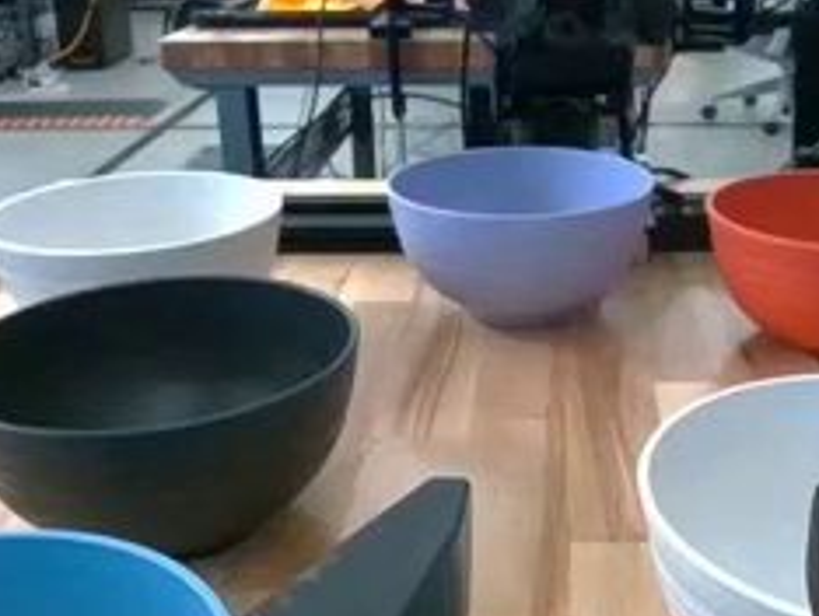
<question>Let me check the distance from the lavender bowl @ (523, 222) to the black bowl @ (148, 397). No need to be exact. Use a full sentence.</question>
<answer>The lavender bowl @ (523, 222) and the black bowl @ (148, 397) are 20 cm apart.</answer>
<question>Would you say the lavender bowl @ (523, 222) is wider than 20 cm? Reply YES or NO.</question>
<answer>NO</answer>
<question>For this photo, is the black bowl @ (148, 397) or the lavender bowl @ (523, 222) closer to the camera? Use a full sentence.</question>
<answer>Between the black bowl @ (148, 397) and the lavender bowl @ (523, 222), the lens is nearest to the black bowl.</answer>
